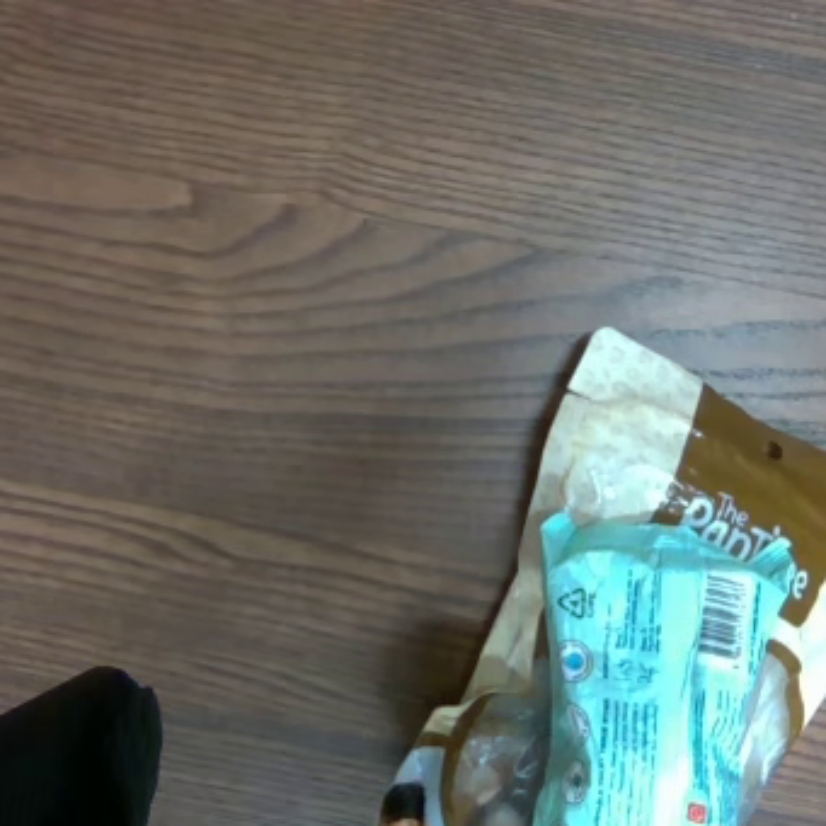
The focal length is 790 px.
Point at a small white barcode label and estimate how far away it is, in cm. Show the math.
Pixel: (725, 604)
Endpoints: (720, 664), (730, 575)
Span in the image = sqrt((730 - 720)^2 + (664 - 575)^2) = 90 px
True span: about 2.7 cm
Depth = focal length * true span / span in the image = 790 * 2.7 / 90 = 23.7 cm
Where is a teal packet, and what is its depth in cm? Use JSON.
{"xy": [660, 606], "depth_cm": 24.3}
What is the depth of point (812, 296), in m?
0.296
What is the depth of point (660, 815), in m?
0.231
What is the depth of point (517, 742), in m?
0.276
